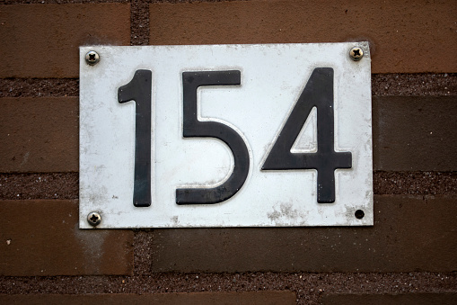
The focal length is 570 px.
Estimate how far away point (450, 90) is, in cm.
34.8
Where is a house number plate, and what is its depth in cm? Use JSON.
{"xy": [224, 137], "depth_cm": 34.4}
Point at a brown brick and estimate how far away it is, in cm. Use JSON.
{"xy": [321, 246], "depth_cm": 34.5}
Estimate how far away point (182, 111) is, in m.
0.347
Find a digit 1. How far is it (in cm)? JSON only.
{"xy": [141, 133], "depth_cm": 34.5}
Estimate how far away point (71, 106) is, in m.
0.352
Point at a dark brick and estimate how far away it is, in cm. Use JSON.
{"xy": [415, 133], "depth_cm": 34.8}
